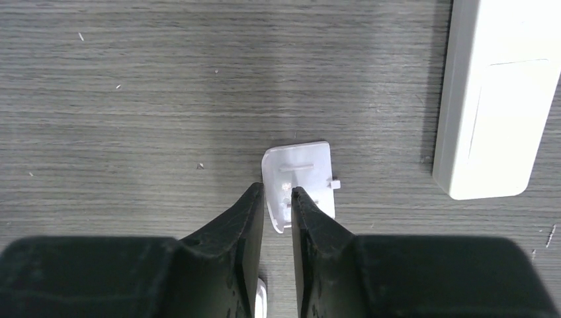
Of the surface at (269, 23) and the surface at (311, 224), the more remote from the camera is the surface at (269, 23).
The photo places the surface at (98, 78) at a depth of 5.3 inches.
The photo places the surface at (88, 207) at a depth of 6.6 inches.
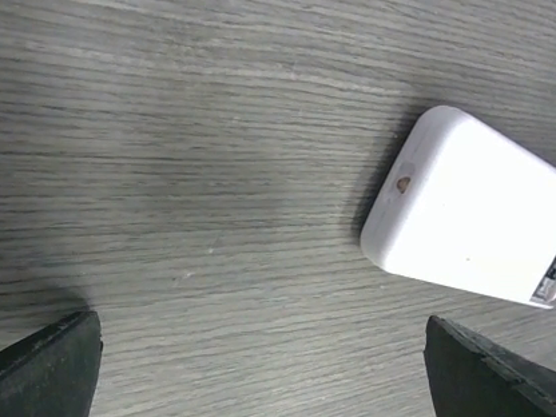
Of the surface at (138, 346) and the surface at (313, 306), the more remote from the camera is the surface at (313, 306).
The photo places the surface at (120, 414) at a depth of 6.6 inches.
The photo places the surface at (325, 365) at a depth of 8.4 inches.
